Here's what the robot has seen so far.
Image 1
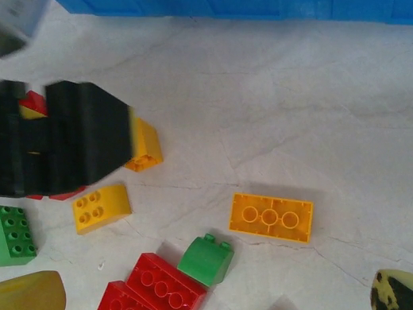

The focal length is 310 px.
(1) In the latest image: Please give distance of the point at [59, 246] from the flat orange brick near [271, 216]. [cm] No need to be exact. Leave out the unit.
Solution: 23
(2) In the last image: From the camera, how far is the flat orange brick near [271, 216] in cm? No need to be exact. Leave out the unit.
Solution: 25
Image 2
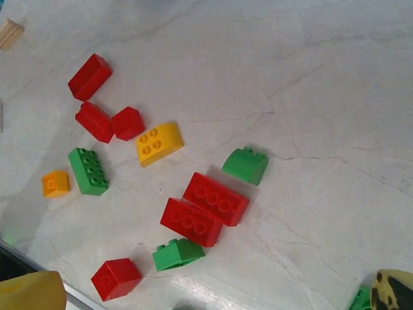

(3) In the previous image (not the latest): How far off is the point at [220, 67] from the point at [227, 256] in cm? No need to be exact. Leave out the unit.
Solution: 19
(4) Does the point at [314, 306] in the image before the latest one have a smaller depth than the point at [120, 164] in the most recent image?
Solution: yes
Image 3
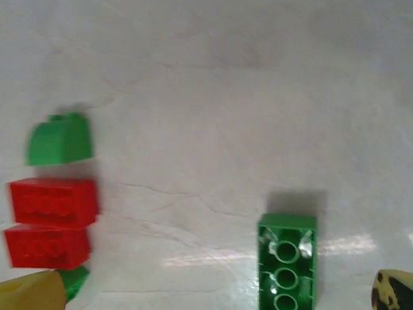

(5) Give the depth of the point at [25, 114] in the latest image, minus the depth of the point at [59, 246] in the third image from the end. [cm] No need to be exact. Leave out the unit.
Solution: -9
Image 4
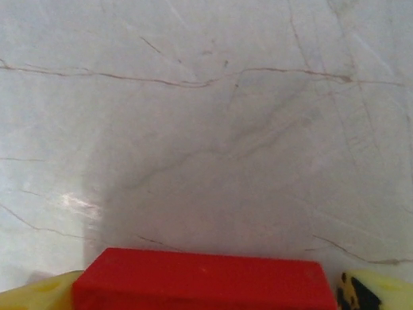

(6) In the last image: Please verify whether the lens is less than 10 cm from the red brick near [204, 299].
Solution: yes
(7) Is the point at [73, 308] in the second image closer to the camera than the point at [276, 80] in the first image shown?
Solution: no
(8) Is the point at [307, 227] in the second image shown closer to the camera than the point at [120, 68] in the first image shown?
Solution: yes
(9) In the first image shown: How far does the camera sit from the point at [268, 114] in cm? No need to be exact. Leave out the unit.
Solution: 29
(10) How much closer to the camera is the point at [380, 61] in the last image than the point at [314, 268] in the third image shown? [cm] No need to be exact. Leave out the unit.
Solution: 9
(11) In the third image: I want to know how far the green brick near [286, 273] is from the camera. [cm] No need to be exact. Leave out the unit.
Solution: 17
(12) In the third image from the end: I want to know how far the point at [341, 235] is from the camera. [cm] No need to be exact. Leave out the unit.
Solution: 28
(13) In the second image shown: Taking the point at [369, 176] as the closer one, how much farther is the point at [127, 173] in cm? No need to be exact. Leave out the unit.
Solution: 13
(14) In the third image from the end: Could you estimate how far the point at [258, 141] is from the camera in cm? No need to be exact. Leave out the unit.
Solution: 33
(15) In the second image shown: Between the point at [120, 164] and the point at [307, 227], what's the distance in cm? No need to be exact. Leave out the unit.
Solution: 25
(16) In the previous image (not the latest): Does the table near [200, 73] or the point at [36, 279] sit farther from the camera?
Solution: table near [200, 73]
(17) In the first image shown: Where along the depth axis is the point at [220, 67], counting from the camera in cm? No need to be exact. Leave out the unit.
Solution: 32
